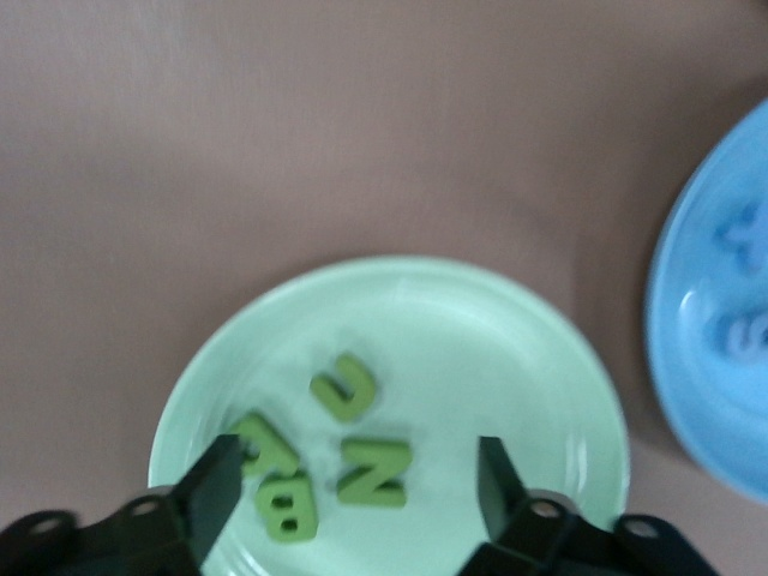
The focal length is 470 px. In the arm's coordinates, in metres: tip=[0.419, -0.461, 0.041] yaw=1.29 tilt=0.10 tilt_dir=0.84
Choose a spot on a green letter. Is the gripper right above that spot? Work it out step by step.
Green letter: pixel (382, 459)
Where the gripper would land: (355, 420)
Error right in the picture ≈ 0.011 m
Error up in the picture ≈ -0.014 m
Picture right, in the arm's axes = (cos(yaw), sin(yaw)) = (cos(1.29), sin(1.29)) = (0.277, 0.961)
Picture up, in the arm's axes = (-sin(yaw), cos(yaw)) = (-0.961, 0.277)
Move = error right × picture right + error up × picture up = 0.011 × (0.277, 0.961) + (-0.014) × (-0.961, 0.277) = (0.017, 0.007) m
Goal = tip + move = (0.419, -0.461) + (0.017, 0.007) = (0.436, -0.454) m
Distance to move = √(0.017² + 0.007²) = 0.018 m
Lined up (within 0.02 m)? 0.018 < 0.02, so yes
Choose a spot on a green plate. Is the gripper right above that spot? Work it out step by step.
Green plate: pixel (471, 357)
Where the gripper would land: (355, 420)
Error right in the picture ≈ 0.051 m
Error up in the picture ≈ 0.027 m
Picture right, in the arm's axes = (cos(yaw), sin(yaw)) = (cos(1.29), sin(1.29)) = (0.277, 0.961)
Picture up, in the arm's axes = (-sin(yaw), cos(yaw)) = (-0.961, 0.277)
Move = error right × picture right + error up × picture up = 0.051 × (0.277, 0.961) + 0.027 × (-0.961, 0.277) = (-0.012, 0.056) m
Goal = tip + move = (0.419, -0.461) + (-0.012, 0.056) = (0.407, -0.405) m
Distance to move = √((-0.012)² + 0.056²) = 0.057 m
Lined up (within 0.02 m)? 0.057 ≥ 0.02, so no
